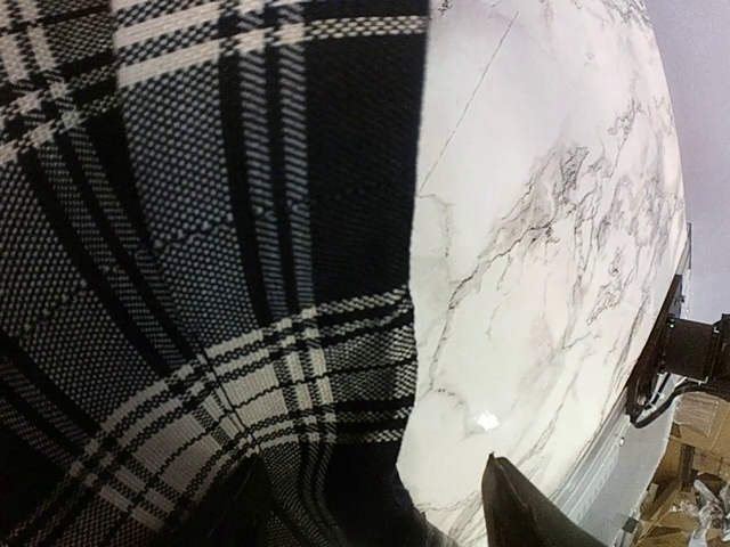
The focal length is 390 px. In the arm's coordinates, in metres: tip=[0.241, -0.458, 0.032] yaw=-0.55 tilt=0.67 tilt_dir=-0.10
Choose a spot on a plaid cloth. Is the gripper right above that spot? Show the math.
Plaid cloth: at (209, 156)
Where the gripper would land: (347, 457)
Gap right in the image ≈ -0.032 m
Gap up in the image ≈ 0.081 m
Image right, in the arm's axes = (cos(yaw), sin(yaw)) = (cos(-0.55), sin(-0.55)) = (0.853, -0.523)
Image up, in the arm's axes = (-sin(yaw), cos(yaw)) = (0.523, 0.853)
Move = gap right × image right + gap up × image up = -0.032 × (0.853, -0.523) + 0.081 × (0.523, 0.853) = (0.015, 0.086) m
Goal = tip + move = (0.241, -0.458) + (0.015, 0.086) = (0.256, -0.372) m
Distance to move = √(0.015² + 0.086²) = 0.087 m
Lined up (within 0.02 m)? 0.087 ≥ 0.02, so no
